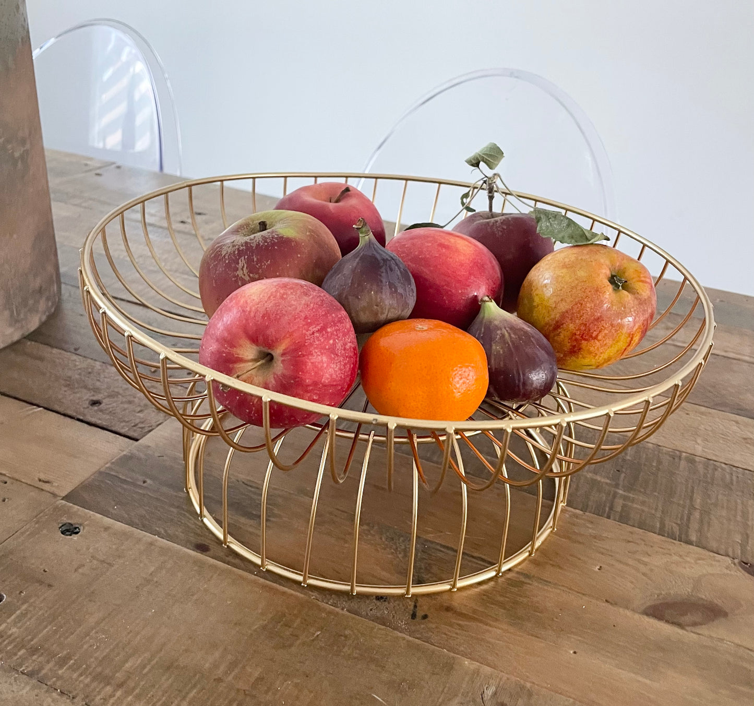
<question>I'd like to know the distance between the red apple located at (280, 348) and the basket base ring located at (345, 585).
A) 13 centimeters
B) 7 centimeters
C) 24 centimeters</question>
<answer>A</answer>
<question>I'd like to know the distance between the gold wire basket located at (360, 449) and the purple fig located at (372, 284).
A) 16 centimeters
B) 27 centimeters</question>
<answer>A</answer>
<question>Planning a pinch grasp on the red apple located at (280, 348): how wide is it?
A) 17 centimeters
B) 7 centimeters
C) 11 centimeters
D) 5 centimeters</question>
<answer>B</answer>
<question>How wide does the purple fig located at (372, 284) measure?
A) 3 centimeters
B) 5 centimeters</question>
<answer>B</answer>
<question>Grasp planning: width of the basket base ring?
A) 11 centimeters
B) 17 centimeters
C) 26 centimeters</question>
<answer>B</answer>
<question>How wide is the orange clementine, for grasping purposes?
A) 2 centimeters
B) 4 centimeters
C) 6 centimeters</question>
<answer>C</answer>
